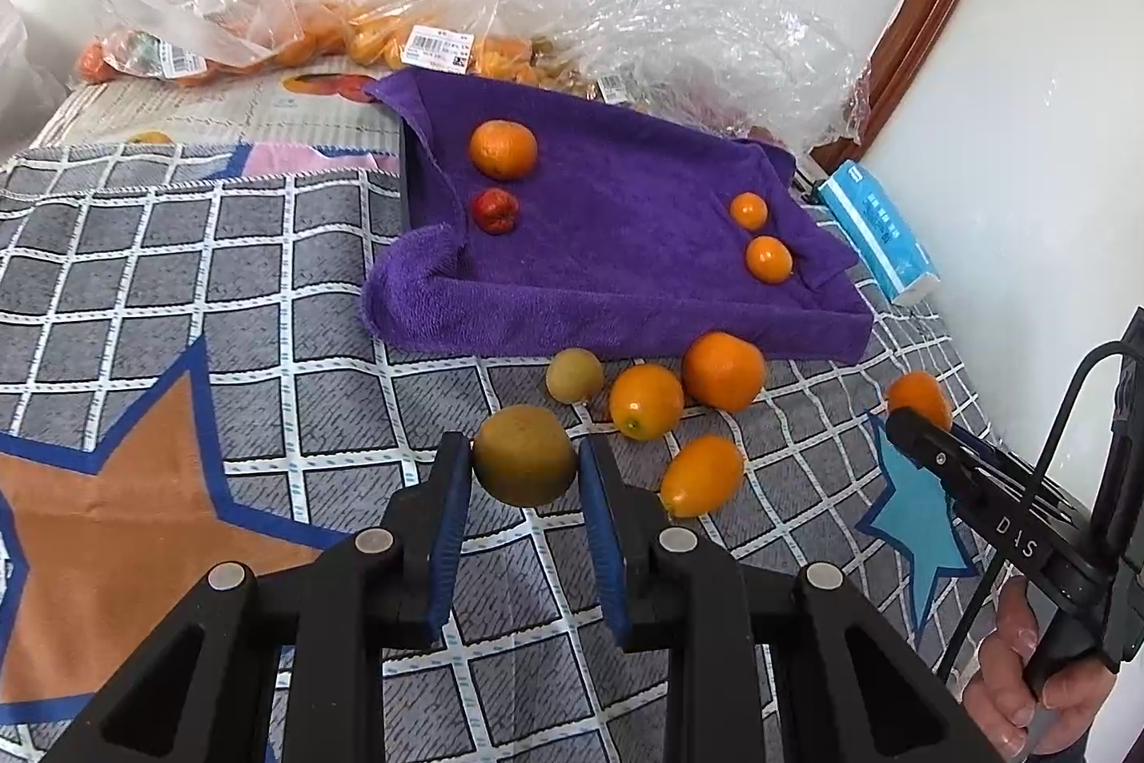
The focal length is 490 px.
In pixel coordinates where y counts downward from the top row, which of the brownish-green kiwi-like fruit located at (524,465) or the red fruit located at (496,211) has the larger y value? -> The brownish-green kiwi-like fruit
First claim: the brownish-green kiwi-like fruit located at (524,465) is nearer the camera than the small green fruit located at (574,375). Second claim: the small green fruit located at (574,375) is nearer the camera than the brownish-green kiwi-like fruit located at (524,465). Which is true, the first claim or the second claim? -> The first claim
